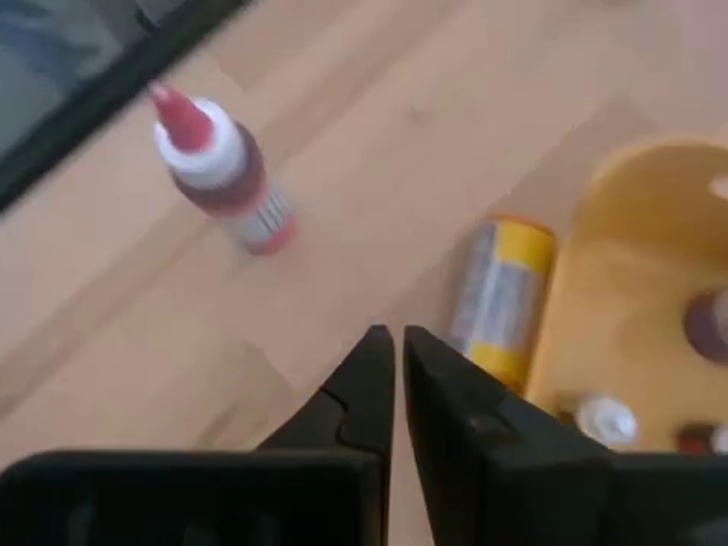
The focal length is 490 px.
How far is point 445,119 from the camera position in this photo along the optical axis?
267mm

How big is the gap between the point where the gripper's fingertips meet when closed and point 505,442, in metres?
0.050

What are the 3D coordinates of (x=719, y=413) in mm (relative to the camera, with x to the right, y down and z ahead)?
(157, 62, 226)

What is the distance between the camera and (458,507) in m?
0.070

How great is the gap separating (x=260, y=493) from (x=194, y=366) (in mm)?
225

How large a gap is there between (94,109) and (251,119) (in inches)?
3.56

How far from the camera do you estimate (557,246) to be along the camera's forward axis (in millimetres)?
231

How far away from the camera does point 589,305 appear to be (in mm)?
238

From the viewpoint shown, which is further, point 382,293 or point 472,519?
point 382,293

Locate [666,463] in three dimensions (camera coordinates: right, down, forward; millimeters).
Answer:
(22, 14, 37)

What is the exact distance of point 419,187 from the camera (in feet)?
0.850

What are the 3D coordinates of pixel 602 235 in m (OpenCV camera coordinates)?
(0.112, -0.018, 0.238)

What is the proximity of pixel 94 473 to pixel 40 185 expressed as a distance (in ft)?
0.973

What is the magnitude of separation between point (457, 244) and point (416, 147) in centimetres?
5.7

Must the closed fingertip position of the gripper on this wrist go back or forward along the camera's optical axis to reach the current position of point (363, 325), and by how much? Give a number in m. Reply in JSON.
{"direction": "forward", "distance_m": 0.135}

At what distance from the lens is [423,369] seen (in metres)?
0.084

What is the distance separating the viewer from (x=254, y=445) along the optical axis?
0.766 ft

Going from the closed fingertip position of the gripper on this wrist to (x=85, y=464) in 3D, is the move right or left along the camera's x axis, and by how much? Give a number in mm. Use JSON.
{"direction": "left", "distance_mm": 24}

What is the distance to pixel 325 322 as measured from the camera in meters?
0.246

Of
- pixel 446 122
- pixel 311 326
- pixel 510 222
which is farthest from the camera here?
pixel 446 122

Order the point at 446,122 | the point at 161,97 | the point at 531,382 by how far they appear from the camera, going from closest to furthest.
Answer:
the point at 161,97
the point at 531,382
the point at 446,122

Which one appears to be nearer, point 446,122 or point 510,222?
point 510,222

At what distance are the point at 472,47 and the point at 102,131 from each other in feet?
0.708

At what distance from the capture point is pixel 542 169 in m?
0.258

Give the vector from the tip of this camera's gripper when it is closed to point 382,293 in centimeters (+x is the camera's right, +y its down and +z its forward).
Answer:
(0.4, -0.8, 13.8)

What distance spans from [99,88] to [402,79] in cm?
17.4

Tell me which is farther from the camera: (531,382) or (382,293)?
(382,293)
